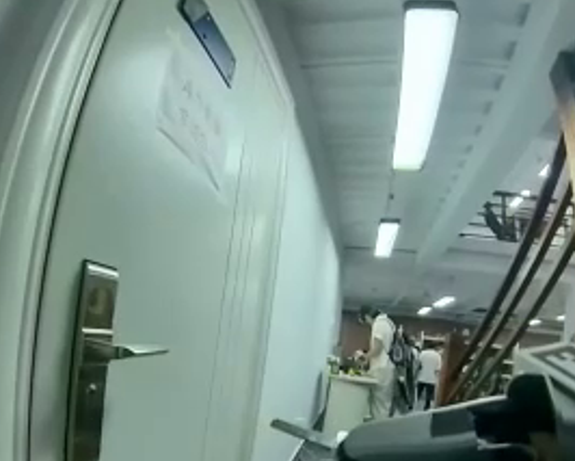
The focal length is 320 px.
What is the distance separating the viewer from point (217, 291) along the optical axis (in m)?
0.833

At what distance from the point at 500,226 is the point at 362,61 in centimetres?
414.3

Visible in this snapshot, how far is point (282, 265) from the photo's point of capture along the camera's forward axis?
61.40 inches

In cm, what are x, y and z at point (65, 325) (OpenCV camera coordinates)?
(-29.9, 11.5, 36.5)

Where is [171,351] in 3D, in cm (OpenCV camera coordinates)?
(-23.9, 24.5, 61.3)

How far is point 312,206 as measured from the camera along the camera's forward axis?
2215mm

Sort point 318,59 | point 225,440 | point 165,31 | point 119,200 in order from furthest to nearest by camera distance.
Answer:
point 318,59
point 225,440
point 165,31
point 119,200

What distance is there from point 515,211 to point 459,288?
66.36 inches

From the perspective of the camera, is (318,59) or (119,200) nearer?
(119,200)

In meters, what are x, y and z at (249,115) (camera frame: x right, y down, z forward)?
(-0.111, -0.364, 1.054)

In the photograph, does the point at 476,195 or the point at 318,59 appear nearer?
the point at 318,59

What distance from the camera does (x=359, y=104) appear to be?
215.3cm

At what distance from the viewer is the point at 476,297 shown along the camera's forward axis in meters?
4.287

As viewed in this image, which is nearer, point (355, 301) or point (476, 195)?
point (476, 195)

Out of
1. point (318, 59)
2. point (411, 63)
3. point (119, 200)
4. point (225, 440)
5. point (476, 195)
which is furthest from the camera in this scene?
point (476, 195)

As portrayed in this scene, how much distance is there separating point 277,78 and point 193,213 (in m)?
0.844

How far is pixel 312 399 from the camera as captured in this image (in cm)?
270.9

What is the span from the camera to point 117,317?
18.38 inches

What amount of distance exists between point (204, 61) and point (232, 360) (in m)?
0.816

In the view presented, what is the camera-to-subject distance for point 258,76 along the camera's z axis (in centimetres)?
113.1

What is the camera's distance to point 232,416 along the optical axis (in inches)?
36.16

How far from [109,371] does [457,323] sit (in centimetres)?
497.5

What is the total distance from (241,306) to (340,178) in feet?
7.436
